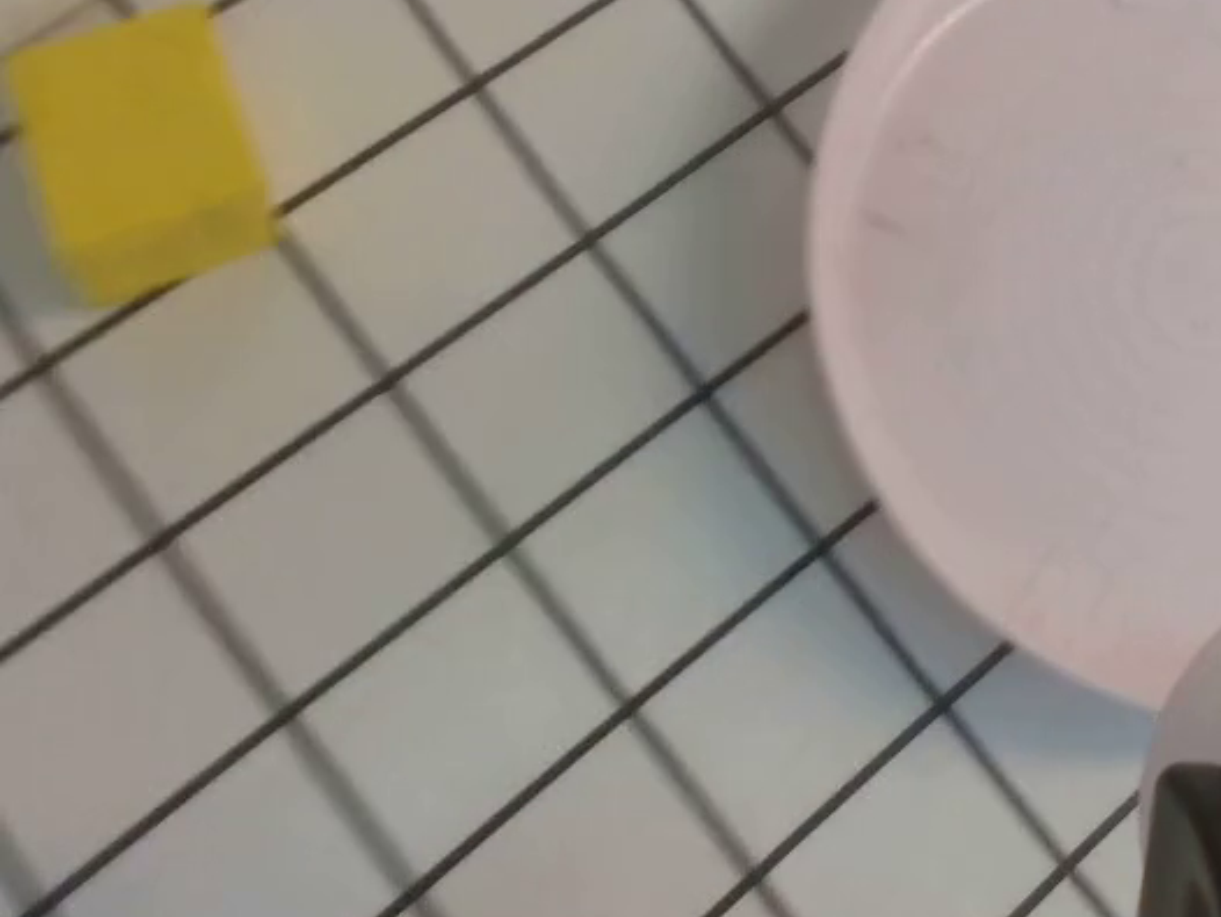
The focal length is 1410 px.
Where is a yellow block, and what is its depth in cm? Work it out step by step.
Position in the image: (138, 152)
Endpoints: (33, 189), (245, 119)
Apparent span = √((245 - 33)² + (189 - 119)²) = 223 px
True span ≈ 4.4 cm
Distance from the camera = focal length × true span / apparent span = 1410 × 4.4 / 223 = 27.8 cm
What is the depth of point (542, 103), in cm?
34.4
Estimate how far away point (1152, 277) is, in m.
0.34
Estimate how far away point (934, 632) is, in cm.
33.5
